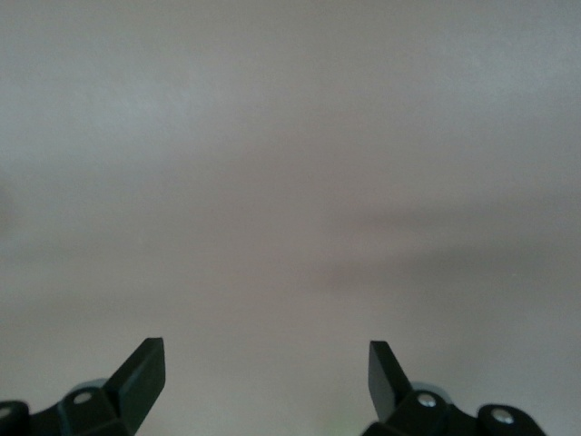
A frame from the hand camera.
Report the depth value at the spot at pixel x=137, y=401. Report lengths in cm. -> It's roughly 12.4 cm from the lens.
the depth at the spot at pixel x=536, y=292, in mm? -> Roughly 526 mm.
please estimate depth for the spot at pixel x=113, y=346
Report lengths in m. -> It's about 0.554 m away.
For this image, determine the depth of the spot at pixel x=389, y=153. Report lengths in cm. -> About 48.5 cm from the camera.
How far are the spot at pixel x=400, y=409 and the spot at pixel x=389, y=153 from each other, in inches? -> Somewhere around 16.7 in.
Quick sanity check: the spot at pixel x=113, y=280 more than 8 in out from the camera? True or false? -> true
